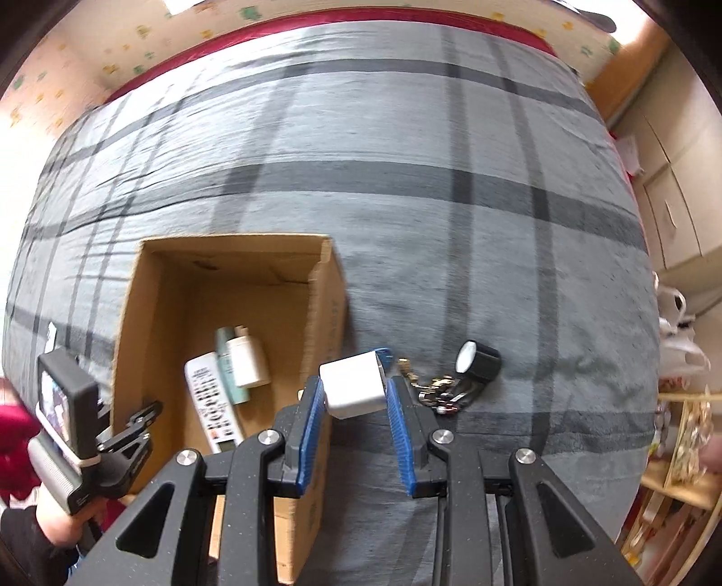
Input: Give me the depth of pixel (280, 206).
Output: 33.2 cm
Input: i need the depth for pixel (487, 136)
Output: 32.1 cm
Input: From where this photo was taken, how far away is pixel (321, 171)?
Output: 33.6 cm
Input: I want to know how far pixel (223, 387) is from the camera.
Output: 27.4 cm
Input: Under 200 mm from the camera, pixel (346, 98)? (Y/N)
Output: N
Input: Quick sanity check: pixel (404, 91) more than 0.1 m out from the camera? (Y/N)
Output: Y
